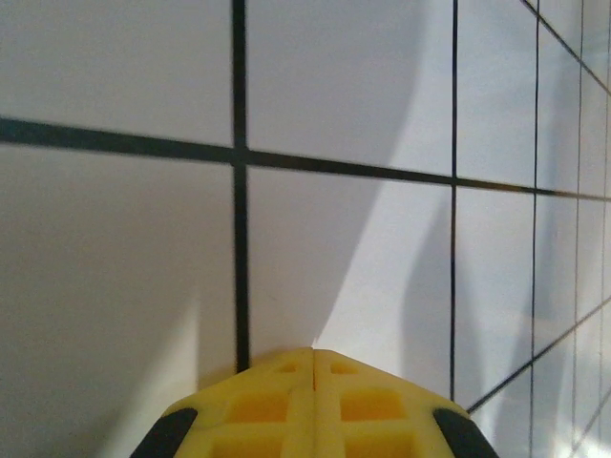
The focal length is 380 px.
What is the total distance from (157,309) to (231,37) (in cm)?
5.9

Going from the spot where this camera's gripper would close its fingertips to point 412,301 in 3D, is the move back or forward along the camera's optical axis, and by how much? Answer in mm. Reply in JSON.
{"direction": "forward", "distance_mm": 38}

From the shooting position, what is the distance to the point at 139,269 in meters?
0.070

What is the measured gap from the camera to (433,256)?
0.462 ft

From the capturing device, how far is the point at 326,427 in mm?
59

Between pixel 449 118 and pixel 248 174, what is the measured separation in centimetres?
9.7

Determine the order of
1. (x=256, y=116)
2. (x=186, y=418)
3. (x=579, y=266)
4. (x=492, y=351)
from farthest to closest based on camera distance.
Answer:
(x=579, y=266)
(x=492, y=351)
(x=256, y=116)
(x=186, y=418)

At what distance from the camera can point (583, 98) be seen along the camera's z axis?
286 mm

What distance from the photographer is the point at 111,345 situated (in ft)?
0.219

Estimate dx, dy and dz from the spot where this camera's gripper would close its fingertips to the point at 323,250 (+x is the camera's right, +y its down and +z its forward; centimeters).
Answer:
(0.4, -2.9, 0.8)

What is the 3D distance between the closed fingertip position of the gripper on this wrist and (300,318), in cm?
1.3

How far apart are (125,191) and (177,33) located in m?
0.033

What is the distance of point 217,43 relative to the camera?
0.079 meters

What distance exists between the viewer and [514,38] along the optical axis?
0.189 m

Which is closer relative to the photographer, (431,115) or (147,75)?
(147,75)

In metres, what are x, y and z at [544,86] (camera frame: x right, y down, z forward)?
(0.144, -0.086, 0.223)

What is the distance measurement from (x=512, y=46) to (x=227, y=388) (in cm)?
20.7

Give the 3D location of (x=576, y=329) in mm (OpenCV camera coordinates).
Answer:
(212, 77, 291)

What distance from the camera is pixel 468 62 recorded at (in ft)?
0.511

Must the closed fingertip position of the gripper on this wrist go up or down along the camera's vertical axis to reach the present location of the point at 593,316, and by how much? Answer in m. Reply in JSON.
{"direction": "down", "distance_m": 0.041}

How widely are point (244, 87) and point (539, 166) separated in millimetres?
206

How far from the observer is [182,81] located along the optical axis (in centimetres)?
7.4

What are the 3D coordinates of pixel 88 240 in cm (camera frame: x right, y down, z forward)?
(-3.7, 0.2, 6.4)

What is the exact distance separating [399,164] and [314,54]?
0.151 feet

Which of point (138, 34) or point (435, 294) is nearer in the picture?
point (138, 34)

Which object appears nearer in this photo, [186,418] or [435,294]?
[186,418]

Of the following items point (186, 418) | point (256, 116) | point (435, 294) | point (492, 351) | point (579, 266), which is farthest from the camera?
point (579, 266)
